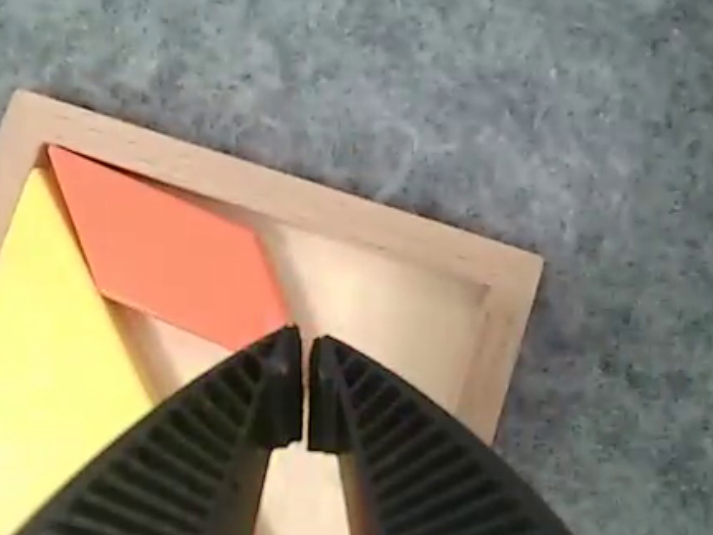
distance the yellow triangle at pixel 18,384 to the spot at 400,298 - 8 cm
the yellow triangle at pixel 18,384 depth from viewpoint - 16 cm
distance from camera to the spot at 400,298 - 17 cm
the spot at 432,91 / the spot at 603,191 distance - 5 cm
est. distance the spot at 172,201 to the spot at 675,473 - 13 cm
